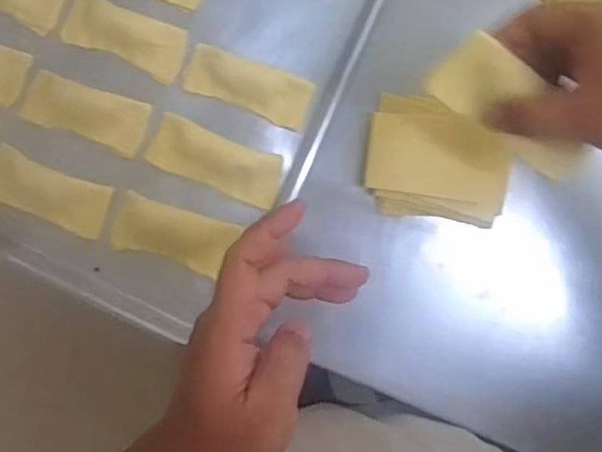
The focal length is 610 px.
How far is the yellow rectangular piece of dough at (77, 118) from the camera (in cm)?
52.9
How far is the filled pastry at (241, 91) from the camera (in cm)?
52.0
